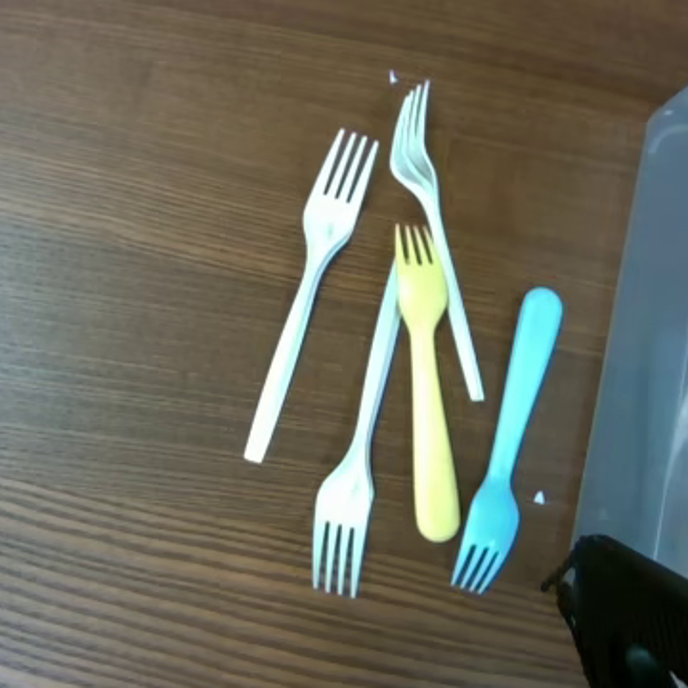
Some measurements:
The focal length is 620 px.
Prompt: How far are you from the white fork seen at (x=333, y=203)? Measure from the fingertips. In cm, please.
Response: roughly 24.9cm

Prompt: Along the tool's pointing axis, how far past the tip is the yellow fork seen at (x=419, y=268) (cm)?
Response: roughly 22.9cm

Prompt: Is the yellow fork seen at (x=419, y=268) left or right of the robot hand?
Response: right

